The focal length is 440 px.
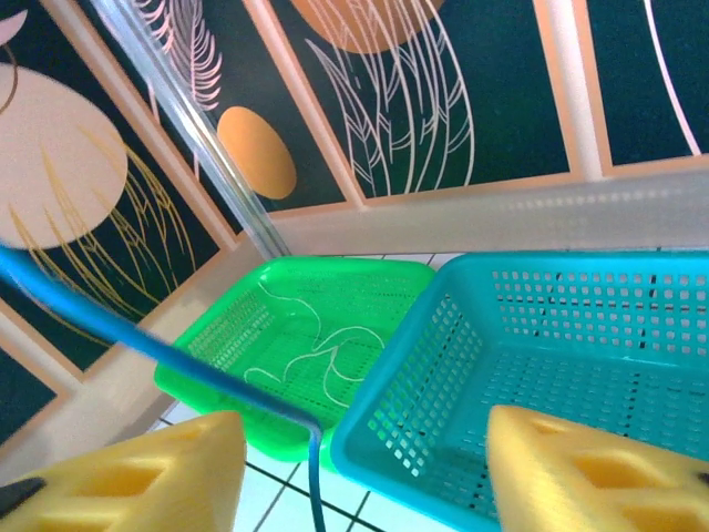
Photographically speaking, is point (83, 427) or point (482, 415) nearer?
point (482, 415)

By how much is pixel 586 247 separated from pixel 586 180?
9.7 centimetres

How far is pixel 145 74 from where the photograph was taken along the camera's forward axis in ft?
2.381

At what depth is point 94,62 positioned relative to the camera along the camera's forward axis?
2.209 ft

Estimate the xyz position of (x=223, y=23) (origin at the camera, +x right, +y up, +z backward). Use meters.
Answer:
(-0.187, 0.353, -0.620)

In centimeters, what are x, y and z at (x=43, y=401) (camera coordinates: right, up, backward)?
(-45.1, -19.0, -62.9)

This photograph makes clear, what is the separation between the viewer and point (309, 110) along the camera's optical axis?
643 mm

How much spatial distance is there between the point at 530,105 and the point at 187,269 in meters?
0.614

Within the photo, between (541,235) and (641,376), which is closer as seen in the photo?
(641,376)

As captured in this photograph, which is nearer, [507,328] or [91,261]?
[507,328]

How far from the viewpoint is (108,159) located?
27.20 inches

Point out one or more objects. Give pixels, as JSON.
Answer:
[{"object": "blue cable", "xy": [166, 350]}]

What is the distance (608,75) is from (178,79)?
0.647 meters

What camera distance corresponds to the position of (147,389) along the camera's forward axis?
738mm

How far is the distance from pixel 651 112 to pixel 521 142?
0.422 ft

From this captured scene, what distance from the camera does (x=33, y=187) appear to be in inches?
24.38

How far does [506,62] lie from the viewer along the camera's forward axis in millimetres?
458

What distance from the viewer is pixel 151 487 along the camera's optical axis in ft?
0.206
